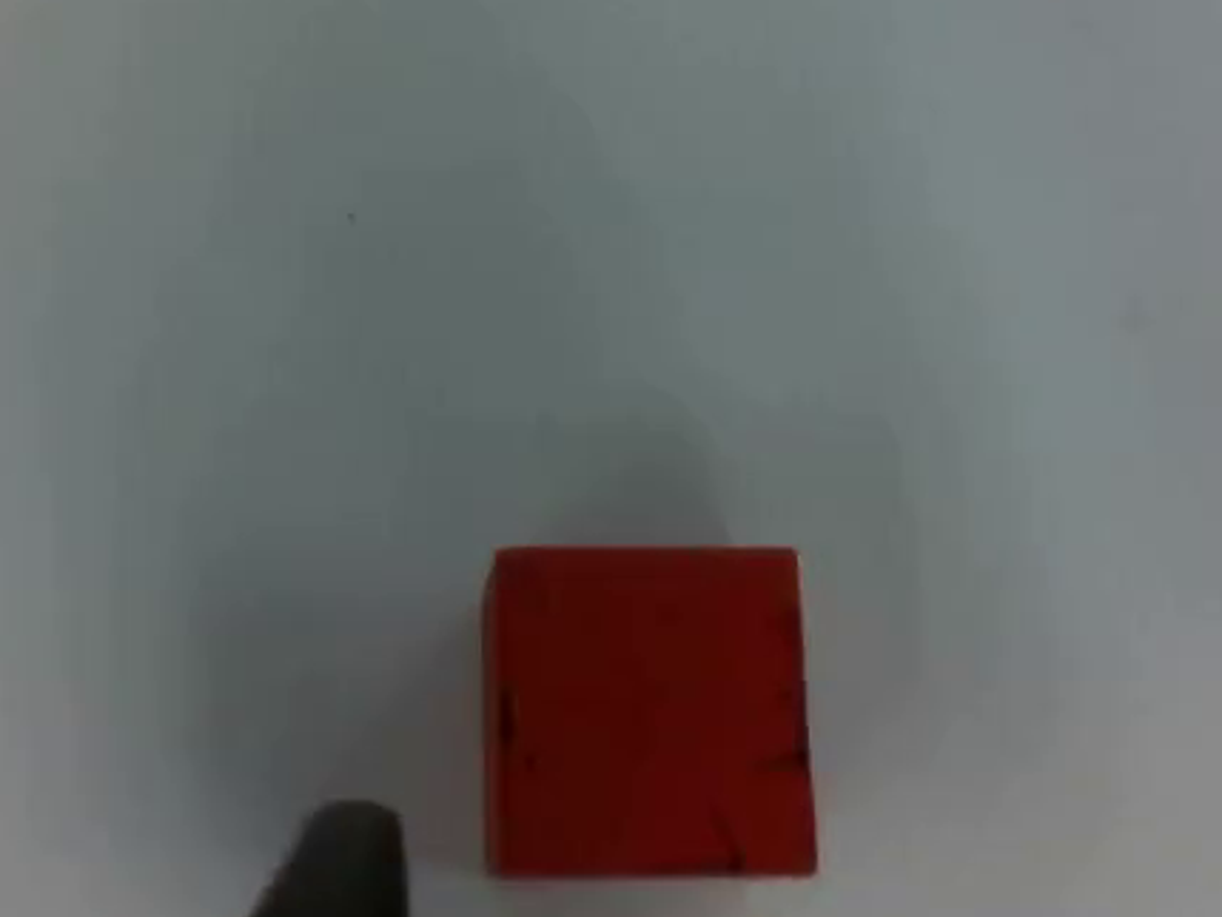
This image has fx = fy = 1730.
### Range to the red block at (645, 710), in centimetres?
About 26.4 centimetres

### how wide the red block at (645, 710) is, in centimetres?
About 4.8 centimetres

